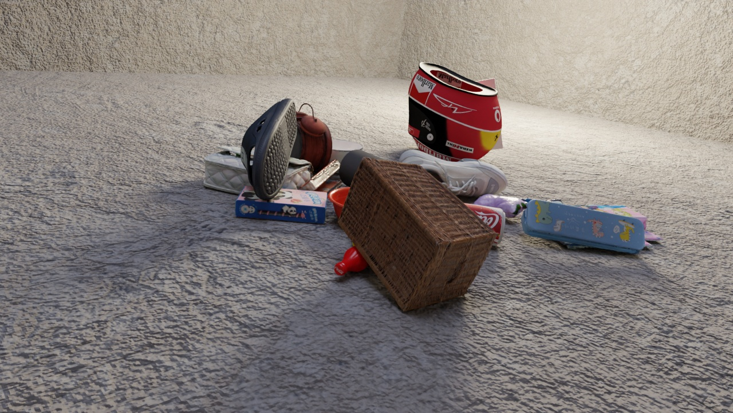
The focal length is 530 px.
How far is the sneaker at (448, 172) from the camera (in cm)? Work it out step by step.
Edge pixels: (398, 160), (507, 180)
Actual size parallel to the image plane ≈ 23.2 cm
Size in pixels = √((507 - 398)² + (180 - 160)²) = 111 px
Distance from the camera = focal length · actual size / size in pixels = 530 · 23.2 / 111 = 110.8 cm
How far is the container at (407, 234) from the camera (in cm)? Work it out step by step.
Edge pixels: (351, 181), (468, 289)
Actual size parallel to the image plane ≈ 21.3 cm
Size in pixels = √((468 - 351)² + (289 - 181)²) = 159 px
Distance from the camera = focal length · actual size / size in pixels = 530 · 21.3 / 159 = 71.0 cm
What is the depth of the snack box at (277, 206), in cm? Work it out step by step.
Edge pixels: (235, 200), (325, 208)
Actual size parallel to the image plane ≈ 16.0 cm
Size in pixels = √((325 - 235)² + (208 - 200)²) = 90 px
Distance from the camera = focal length · actual size / size in pixels = 530 · 16.0 / 90 = 94.2 cm
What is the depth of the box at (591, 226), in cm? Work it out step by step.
Edge pixels: (520, 218), (646, 237)
Actual size parallel to the image plane ≈ 24.1 cm
Size in pixels = √((646 - 520)² + (237 - 218)²) = 127 px
Distance from the camera = focal length · actual size / size in pixels = 530 · 24.1 / 127 = 100.6 cm
